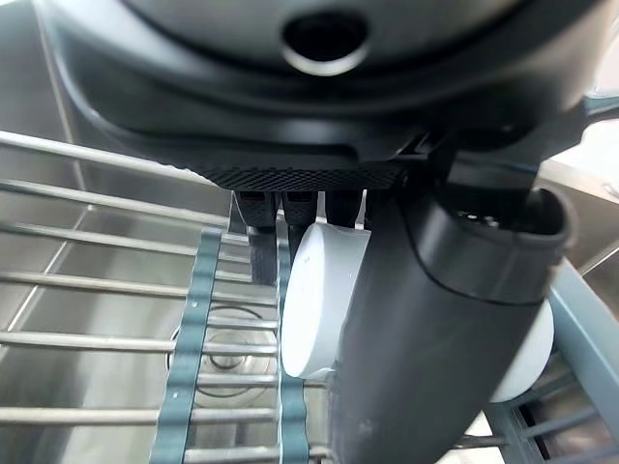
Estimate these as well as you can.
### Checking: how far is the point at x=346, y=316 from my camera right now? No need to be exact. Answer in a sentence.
It's about 82 mm away.

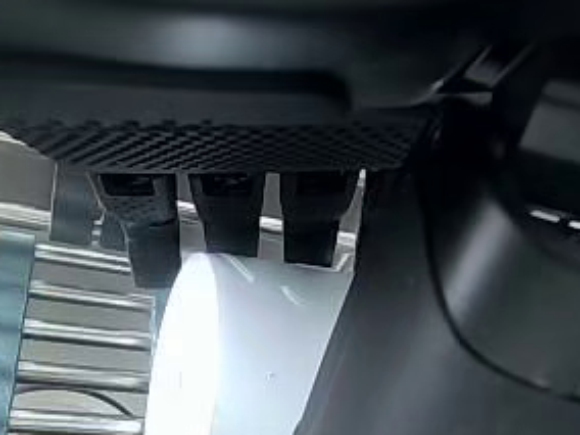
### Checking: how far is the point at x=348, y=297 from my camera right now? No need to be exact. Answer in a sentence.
It's about 77 mm away.

